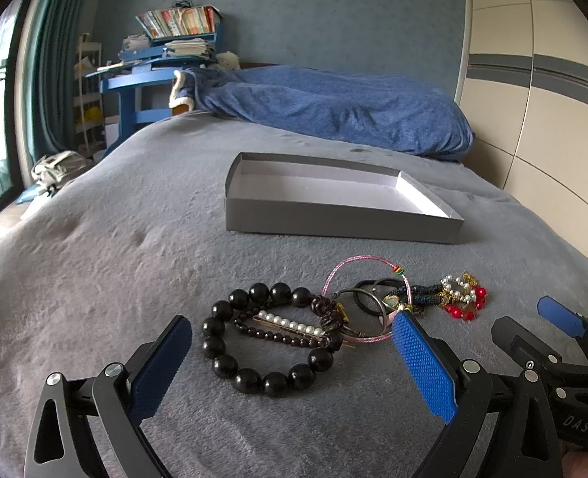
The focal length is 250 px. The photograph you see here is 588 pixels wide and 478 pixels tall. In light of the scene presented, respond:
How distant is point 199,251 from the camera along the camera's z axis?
8.34 inches

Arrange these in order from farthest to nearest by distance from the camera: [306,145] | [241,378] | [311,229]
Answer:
[306,145], [311,229], [241,378]

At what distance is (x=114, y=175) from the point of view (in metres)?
0.322

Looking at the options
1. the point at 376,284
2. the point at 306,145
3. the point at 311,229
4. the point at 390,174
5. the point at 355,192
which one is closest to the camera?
the point at 376,284

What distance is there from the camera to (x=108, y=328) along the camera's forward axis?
0.124 meters

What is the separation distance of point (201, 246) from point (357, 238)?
0.522 feet

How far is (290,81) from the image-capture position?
1066mm

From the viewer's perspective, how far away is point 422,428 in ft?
0.309

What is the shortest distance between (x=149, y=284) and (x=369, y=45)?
6.596 ft

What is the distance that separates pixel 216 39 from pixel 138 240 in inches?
67.01

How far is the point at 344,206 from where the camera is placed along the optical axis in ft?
0.771

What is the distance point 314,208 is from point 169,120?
68.5 cm

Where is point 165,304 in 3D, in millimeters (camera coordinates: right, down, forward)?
(-90, 45, 155)

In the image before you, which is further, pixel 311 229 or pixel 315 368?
pixel 311 229

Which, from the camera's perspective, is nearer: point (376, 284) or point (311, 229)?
point (376, 284)

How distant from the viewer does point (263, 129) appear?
2.705ft

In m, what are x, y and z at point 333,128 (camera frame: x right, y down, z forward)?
(0.163, -0.458, 0.954)

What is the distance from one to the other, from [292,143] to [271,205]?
471 millimetres

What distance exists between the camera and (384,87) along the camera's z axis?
1036 mm

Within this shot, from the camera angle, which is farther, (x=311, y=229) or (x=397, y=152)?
(x=397, y=152)

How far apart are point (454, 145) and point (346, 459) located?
1.165 m

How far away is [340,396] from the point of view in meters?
0.115

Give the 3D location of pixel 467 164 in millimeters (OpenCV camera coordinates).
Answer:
(1332, -581, 1519)
